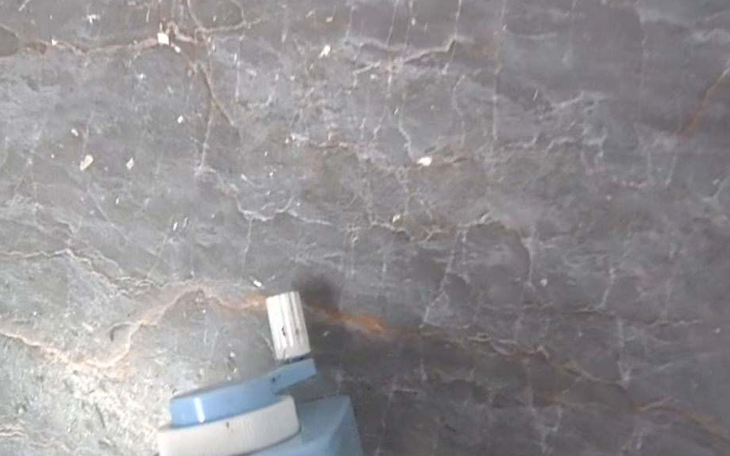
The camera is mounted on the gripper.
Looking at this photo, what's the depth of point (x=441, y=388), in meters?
0.183 meters

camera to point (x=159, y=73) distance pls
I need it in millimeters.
203 millimeters

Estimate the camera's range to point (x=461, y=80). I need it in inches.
7.8 inches

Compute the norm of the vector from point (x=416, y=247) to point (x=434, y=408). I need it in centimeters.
5.2 centimeters

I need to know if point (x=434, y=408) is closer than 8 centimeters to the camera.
no

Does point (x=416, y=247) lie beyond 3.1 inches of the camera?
yes

